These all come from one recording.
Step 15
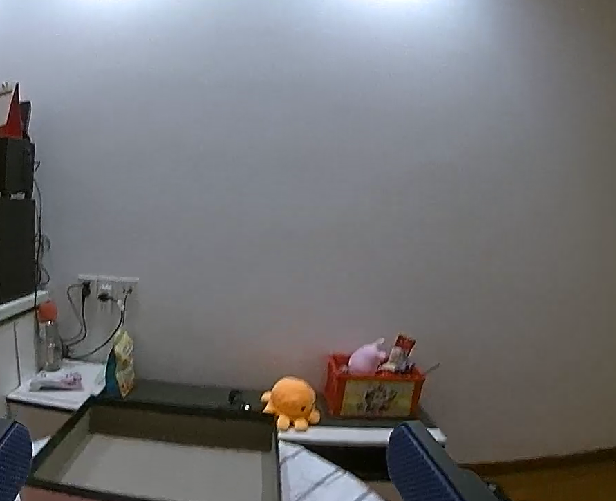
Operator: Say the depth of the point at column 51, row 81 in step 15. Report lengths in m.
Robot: Roughly 1.40 metres.
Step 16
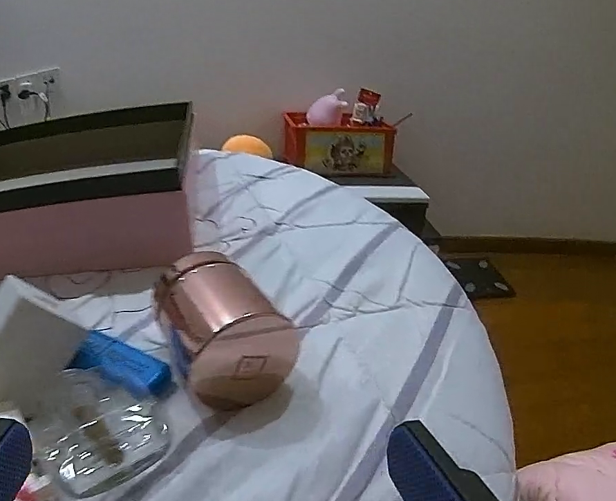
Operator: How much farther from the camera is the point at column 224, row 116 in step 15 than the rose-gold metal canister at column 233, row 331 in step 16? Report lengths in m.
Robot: 1.35 metres.
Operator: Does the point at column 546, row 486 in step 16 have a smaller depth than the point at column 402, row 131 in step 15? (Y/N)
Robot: Y.
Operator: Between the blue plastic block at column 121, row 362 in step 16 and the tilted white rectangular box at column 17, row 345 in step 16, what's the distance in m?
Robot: Roughly 0.04 metres.
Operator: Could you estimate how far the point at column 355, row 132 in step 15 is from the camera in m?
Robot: Roughly 1.55 metres.
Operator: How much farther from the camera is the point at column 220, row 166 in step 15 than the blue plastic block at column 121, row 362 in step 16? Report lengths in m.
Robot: 1.34 metres.
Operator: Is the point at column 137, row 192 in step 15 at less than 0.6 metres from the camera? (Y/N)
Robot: N.
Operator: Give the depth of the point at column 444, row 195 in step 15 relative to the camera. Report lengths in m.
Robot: Roughly 1.61 metres.
